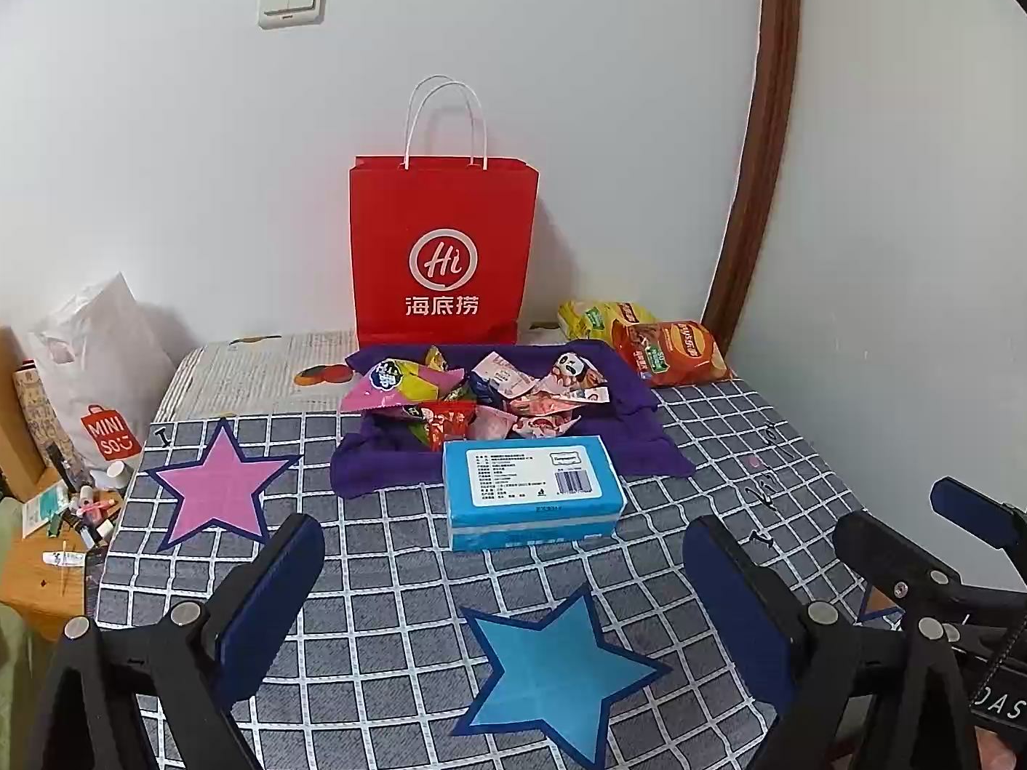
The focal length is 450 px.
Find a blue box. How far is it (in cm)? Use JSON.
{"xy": [513, 492], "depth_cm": 37.5}
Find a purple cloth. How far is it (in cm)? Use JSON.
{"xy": [380, 456], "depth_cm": 41.8}
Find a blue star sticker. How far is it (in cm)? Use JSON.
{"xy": [557, 680], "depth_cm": 28.8}
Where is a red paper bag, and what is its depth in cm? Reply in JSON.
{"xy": [440, 230], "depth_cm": 50.8}
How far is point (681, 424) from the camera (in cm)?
56.2
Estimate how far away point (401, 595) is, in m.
0.339
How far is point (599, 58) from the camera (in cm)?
52.3
